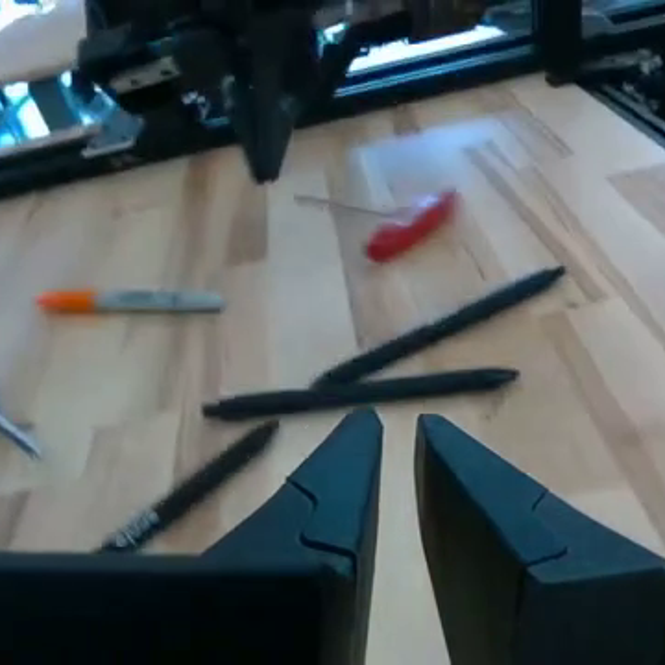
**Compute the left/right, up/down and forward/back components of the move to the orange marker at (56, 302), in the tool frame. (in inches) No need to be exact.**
Shift 8in left, 2in down and 11in forward.

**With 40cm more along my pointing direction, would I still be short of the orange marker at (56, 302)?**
No

